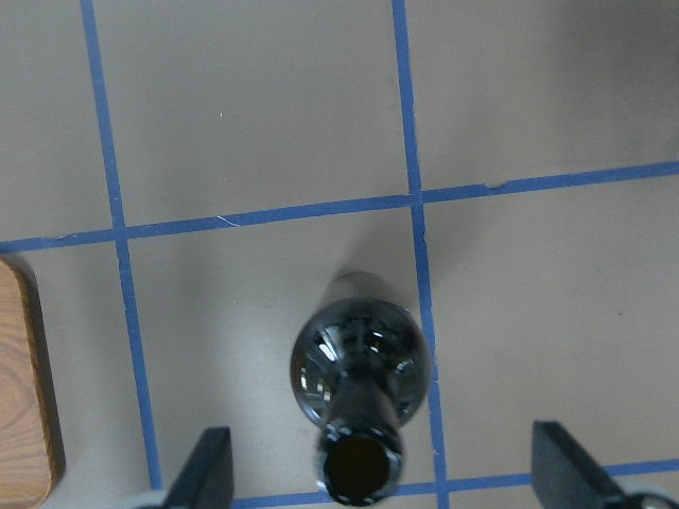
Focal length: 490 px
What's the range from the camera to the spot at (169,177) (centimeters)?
40.0 cm
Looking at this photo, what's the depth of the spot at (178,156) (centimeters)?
39.8 cm
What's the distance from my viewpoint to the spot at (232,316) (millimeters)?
408 mm
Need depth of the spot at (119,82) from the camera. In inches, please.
15.5 in
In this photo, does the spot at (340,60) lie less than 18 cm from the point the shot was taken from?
no
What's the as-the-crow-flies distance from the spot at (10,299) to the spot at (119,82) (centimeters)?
20.4 cm
